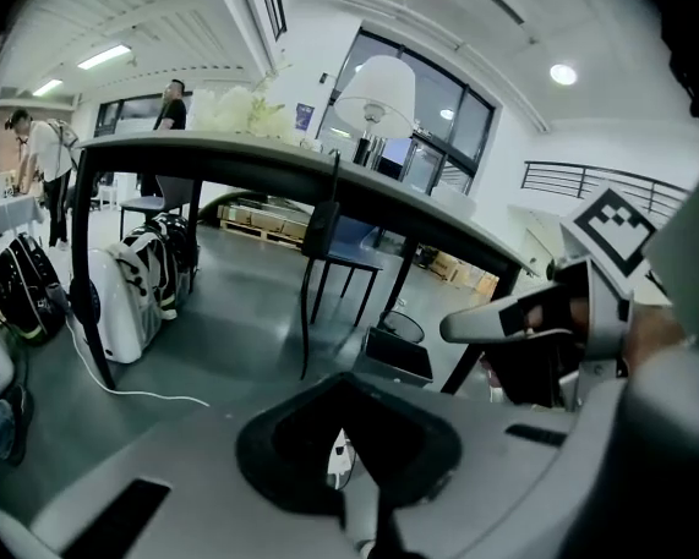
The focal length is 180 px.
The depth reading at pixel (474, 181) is 3.48 meters.
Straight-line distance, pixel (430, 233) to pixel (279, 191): 0.24 meters.
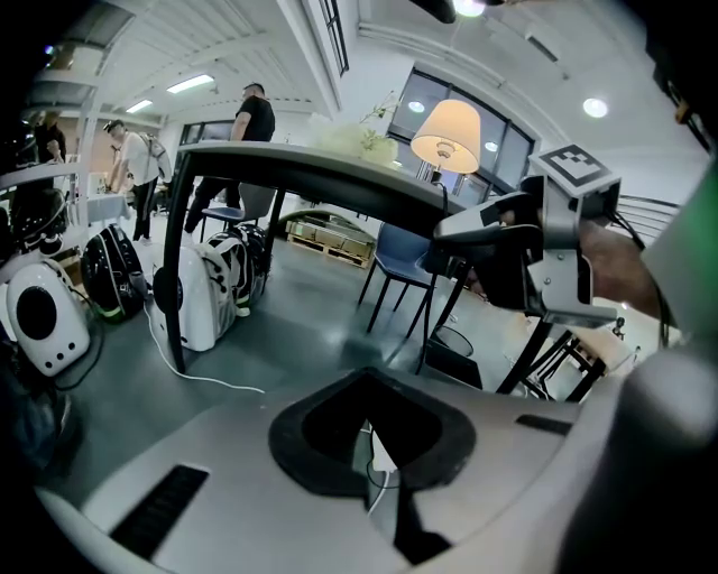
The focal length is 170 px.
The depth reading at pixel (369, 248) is 2.19 meters.
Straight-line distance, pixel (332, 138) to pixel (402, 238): 1.06 meters.
